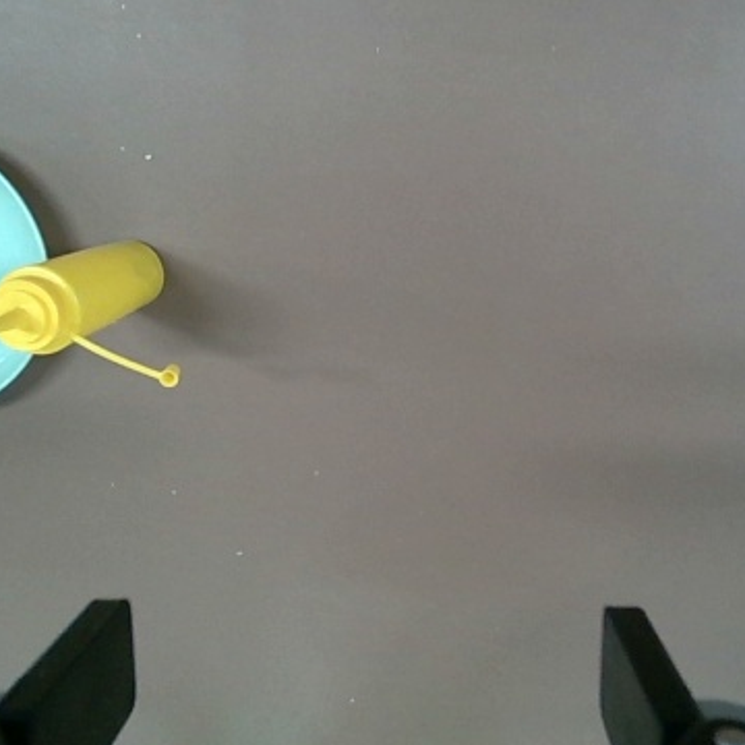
Query: fingertips to the yellow squeeze bottle, forward component along the gripper's axis only in inches?
Result: 10.0
Query: pointing at the yellow squeeze bottle: required horizontal and vertical move
In inches, please. Use signs: + is right and down.
Result: [-7.2, -1.7]
